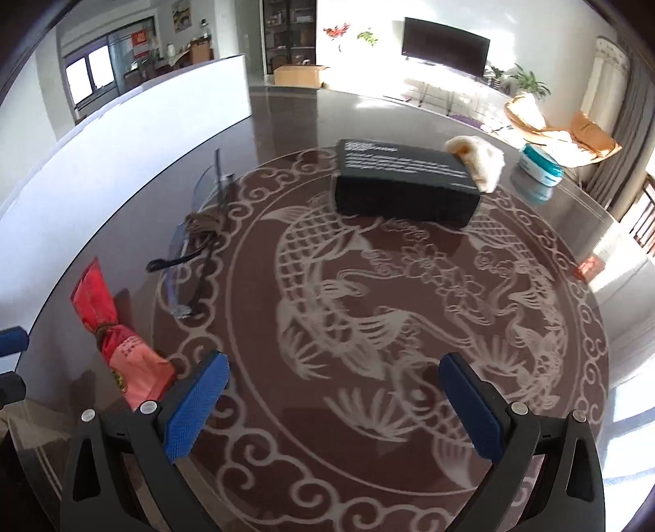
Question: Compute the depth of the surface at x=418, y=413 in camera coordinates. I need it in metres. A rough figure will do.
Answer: 0.10 m.

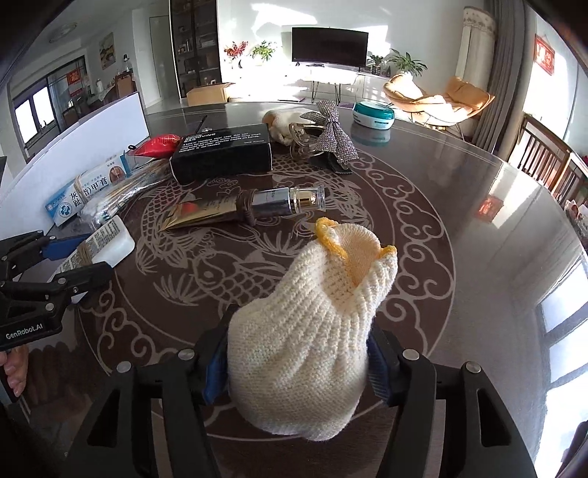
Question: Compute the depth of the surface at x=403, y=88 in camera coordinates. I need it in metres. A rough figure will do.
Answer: 1.33 m.

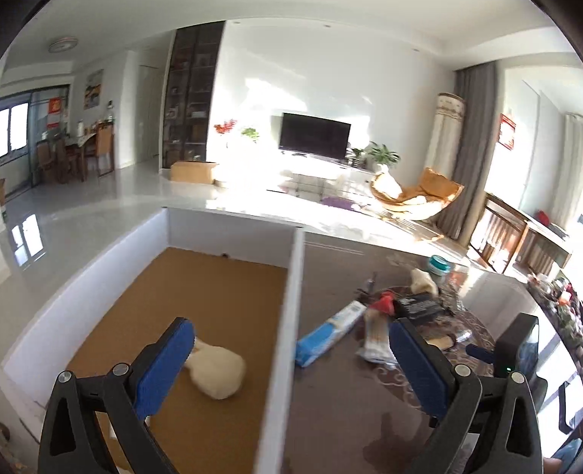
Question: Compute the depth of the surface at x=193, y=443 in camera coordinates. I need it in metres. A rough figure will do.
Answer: 0.16 m.

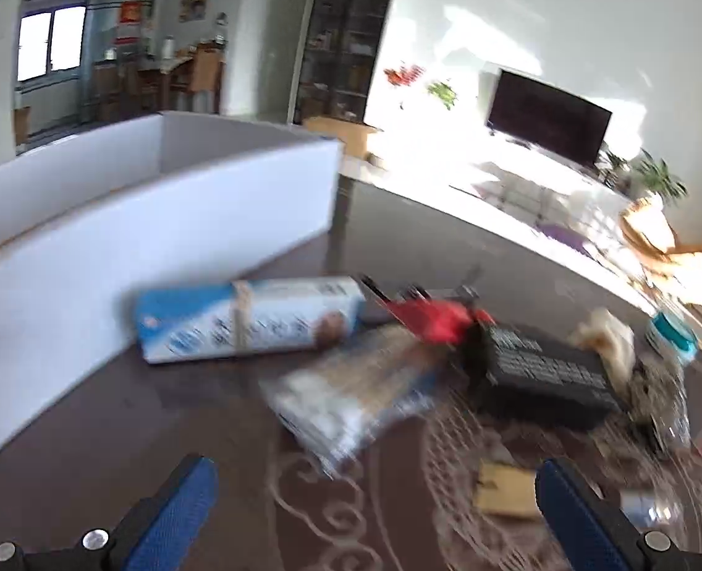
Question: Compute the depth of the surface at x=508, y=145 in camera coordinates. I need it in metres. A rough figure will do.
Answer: 2.39 m.

